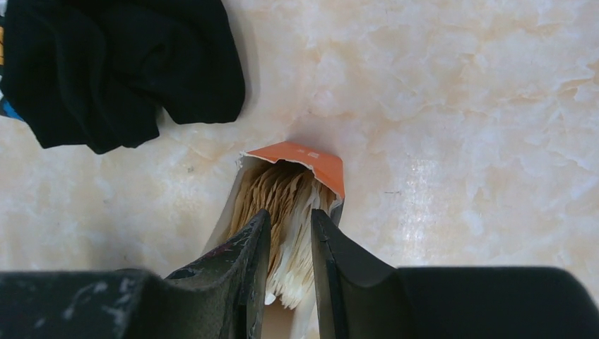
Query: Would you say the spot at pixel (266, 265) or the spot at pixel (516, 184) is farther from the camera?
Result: the spot at pixel (516, 184)
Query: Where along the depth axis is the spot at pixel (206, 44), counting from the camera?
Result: 23.8cm
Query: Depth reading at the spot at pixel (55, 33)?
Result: 19.2cm
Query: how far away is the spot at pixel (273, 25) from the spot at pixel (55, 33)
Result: 15.4cm
